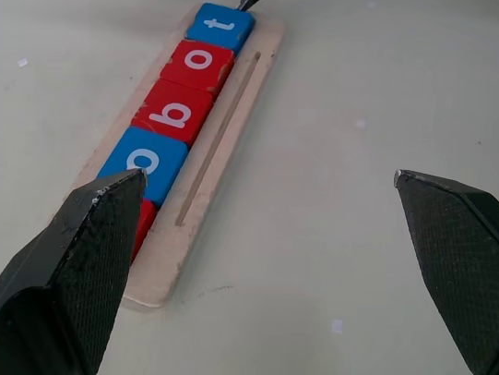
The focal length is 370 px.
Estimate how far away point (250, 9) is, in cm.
22.3
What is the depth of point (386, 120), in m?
0.179
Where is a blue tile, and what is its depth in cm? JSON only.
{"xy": [149, 151], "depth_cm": 16.2}
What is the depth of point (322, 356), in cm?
12.6
